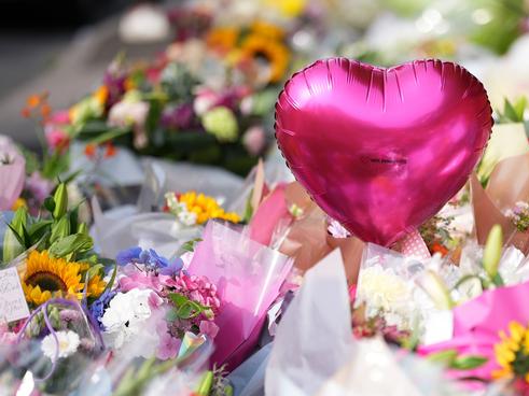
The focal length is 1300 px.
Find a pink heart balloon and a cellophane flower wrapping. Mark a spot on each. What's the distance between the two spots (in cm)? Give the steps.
Pink heart balloon: at (383, 140), depth ≈ 174.9 cm
Cellophane flower wrapping: at (238, 287), depth ≈ 177.6 cm
Offset in the image plane ≈ 27.9 cm
Depth offset = 177.6 - 174.9 = 2.7 cm
Distance = √(offset in the image plane² + depth offset²) = √(27.9² + 2.7²) = 28.0 cm
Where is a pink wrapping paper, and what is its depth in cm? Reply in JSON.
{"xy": [497, 321], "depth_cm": 154.4}
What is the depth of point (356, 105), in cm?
175.3
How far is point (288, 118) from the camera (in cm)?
177.3
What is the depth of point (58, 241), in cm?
182.8
